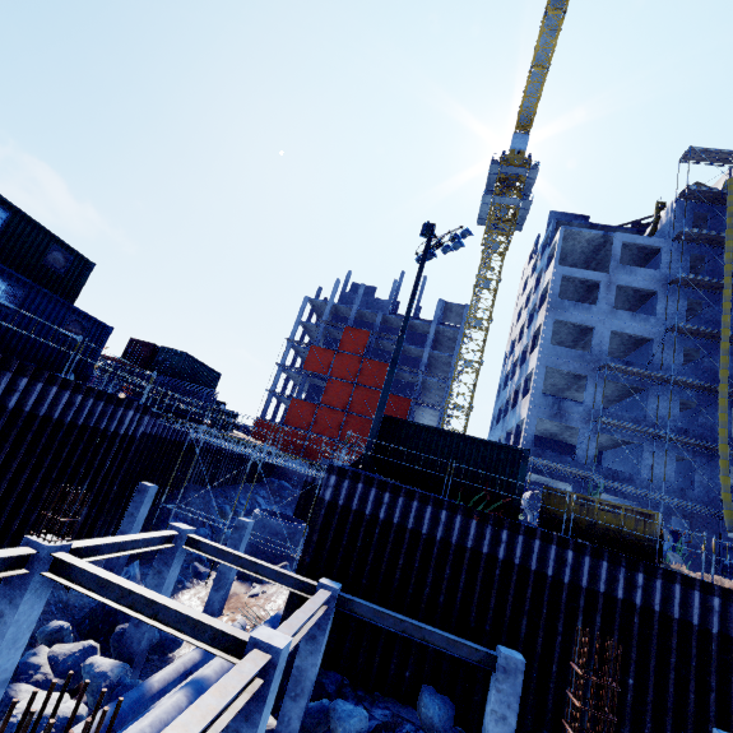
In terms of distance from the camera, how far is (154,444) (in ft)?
76.7

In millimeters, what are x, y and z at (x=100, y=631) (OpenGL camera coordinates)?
(-8805, -8740, -13415)

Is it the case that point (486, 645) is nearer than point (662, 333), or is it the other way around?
point (486, 645)

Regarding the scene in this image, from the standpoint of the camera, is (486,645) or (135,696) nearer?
(135,696)

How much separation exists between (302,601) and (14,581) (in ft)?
28.1

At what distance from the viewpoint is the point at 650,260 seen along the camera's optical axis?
35.4m

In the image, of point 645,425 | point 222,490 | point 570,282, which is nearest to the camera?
point 645,425

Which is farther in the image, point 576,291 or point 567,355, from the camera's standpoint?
point 576,291

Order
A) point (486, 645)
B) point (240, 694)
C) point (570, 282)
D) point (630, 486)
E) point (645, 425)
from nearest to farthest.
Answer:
1. point (240, 694)
2. point (486, 645)
3. point (630, 486)
4. point (645, 425)
5. point (570, 282)

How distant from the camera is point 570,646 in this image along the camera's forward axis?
41.4ft

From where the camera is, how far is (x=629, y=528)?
47.4 ft

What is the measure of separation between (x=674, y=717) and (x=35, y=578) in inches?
649

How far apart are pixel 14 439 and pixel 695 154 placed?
4760 centimetres

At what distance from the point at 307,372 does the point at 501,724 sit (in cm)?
4981

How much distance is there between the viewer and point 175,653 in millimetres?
14177

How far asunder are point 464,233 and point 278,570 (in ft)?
48.9

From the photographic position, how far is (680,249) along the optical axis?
32.7 metres

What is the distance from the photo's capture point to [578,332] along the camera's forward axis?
3407cm

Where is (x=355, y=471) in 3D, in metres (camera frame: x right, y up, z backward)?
(-0.44, -3.84, -15.14)

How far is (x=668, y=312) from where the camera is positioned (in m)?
31.2

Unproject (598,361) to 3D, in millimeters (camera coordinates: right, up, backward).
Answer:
(17110, 409, -30753)

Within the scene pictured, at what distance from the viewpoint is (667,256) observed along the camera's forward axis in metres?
32.6

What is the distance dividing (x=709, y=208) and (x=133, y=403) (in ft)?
141
